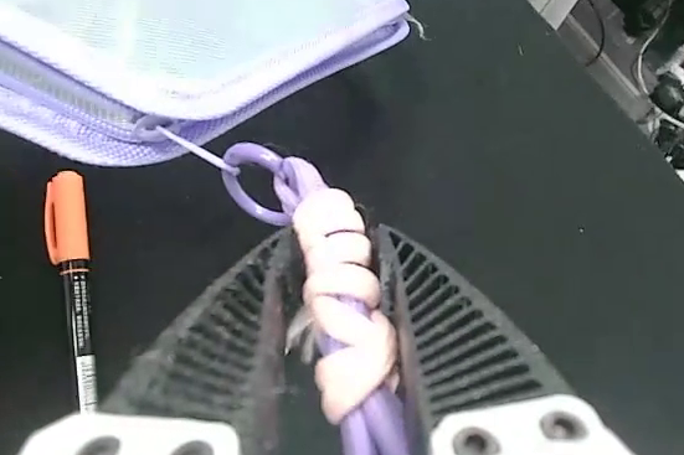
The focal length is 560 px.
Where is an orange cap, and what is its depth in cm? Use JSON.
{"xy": [65, 202], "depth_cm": 24.3}
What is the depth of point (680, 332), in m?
0.35
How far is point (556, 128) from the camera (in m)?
0.38
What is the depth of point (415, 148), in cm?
33.2
